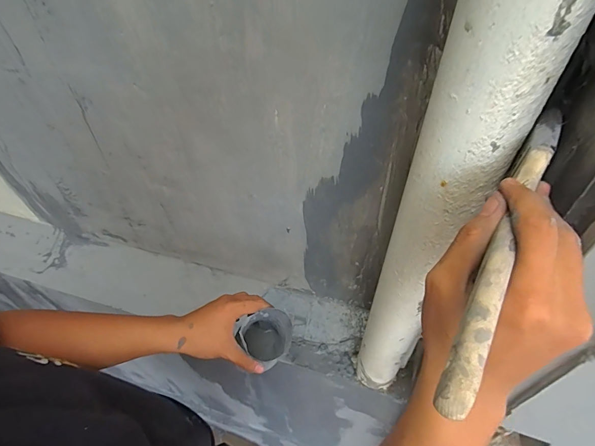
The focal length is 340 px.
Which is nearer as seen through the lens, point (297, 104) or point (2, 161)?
point (297, 104)

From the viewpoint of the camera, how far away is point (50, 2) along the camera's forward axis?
1.397 ft

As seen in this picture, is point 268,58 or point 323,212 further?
point 323,212

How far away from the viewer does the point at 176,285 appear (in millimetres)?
812

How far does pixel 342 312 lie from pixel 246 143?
1.393ft

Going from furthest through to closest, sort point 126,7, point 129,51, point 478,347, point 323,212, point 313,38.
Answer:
point 323,212 → point 129,51 → point 126,7 → point 313,38 → point 478,347

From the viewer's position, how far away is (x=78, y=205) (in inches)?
30.81

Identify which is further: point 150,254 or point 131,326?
point 150,254

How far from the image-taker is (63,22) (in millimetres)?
443

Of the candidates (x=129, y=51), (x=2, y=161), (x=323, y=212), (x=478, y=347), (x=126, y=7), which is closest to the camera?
(x=478, y=347)

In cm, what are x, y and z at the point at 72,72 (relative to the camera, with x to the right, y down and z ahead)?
(-34.5, -23.1, 50.1)

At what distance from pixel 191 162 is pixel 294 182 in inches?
7.00

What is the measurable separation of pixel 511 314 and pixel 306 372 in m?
0.587

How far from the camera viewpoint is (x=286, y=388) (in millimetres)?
828

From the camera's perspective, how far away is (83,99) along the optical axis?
53.5cm

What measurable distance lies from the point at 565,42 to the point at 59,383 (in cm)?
42.9

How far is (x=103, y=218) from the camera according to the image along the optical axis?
0.798m

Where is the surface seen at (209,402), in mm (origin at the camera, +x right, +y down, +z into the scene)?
(-327, 662, 1229)

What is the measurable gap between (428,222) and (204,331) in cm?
31.9

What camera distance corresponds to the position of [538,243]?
0.183 m

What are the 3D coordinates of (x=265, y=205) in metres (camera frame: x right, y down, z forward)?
(-0.057, -0.031, 0.586)

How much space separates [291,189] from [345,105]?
0.173 m

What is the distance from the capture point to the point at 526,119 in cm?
23.4
